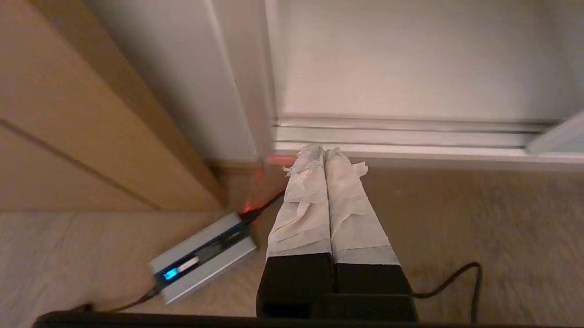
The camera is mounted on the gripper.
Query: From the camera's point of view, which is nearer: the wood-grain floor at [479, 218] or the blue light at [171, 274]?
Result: The blue light.
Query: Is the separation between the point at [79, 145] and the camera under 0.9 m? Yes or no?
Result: Yes.
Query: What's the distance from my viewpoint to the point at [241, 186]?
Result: 0.745 m.
